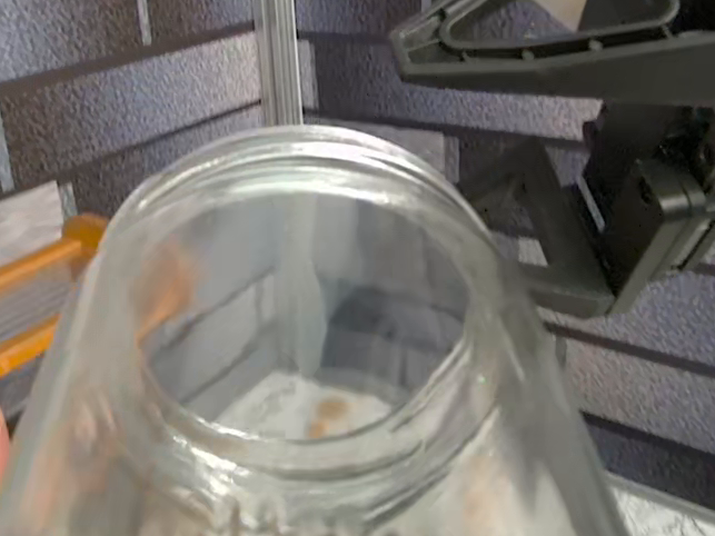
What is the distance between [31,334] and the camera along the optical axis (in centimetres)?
41.4

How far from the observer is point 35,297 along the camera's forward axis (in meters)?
0.460

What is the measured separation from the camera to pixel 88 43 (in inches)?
25.50

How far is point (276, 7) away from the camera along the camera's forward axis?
2.668ft

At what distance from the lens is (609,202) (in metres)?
0.266

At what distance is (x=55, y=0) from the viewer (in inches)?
24.04

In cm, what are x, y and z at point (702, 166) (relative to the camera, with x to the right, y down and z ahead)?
(10.1, -3.0, 22.9)

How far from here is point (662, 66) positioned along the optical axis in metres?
0.174

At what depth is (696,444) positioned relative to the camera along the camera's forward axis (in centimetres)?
76.2

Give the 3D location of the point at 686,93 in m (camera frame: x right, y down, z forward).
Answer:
(0.076, -0.039, 0.179)

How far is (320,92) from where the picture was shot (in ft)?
2.783
